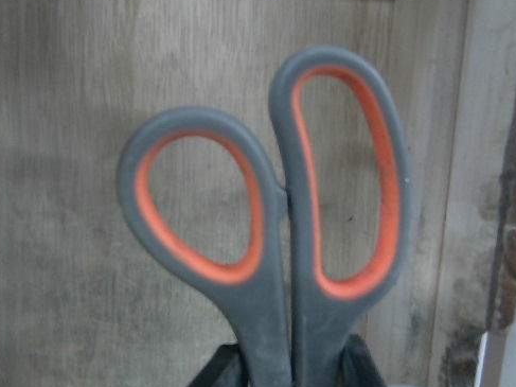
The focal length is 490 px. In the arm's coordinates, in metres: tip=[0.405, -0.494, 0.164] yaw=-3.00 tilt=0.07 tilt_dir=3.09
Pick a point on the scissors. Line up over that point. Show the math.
Scissors: at (292, 377)
Where the gripper would land: (285, 366)
Error right in the image ~ -0.001 m
Error up in the image ~ 0.007 m (measured parallel to the ground, though from here the point appears below the landing spot)
Image right, in the arm's axes = (cos(yaw), sin(yaw)) = (cos(-3.00), sin(-3.00)) = (-0.990, -0.141)
Image up, in the arm's axes = (-sin(yaw), cos(yaw)) = (0.141, -0.990)
Move = error right * image right + error up * image up = -0.001 * (-0.990, -0.141) + 0.007 * (0.141, -0.990) = (0.002, -0.007) m
Target = tip + move = (0.405, -0.494) + (0.002, -0.007) = (0.407, -0.501) m
Length of the move = sqrt(0.002**2 + (-0.007)**2) = 0.007 m
Lined up to begin with (within 0.02 m)? 0.007 < 0.02, so yes
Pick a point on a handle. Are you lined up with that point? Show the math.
Handle: at (330, 304)
Where the gripper would land: (285, 366)
Error right in the image ~ 0.009 m
Error up in the image ~ 0.029 m
Image right, in the arm's axes = (cos(yaw), sin(yaw)) = (cos(-3.00), sin(-3.00)) = (-0.990, -0.141)
Image up, in the arm's axes = (-sin(yaw), cos(yaw)) = (0.141, -0.990)
Move = error right * image right + error up * image up = 0.009 * (-0.990, -0.141) + 0.029 * (0.141, -0.990) = (-0.005, -0.030) m
Target = tip + move = (0.405, -0.494) + (-0.005, -0.030) = (0.400, -0.524) m
Length of the move = sqrt((-0.005)**2 + (-0.030)**2) = 0.030 m
Lined up (within 0.02 m)? 0.030 >= 0.02, so no
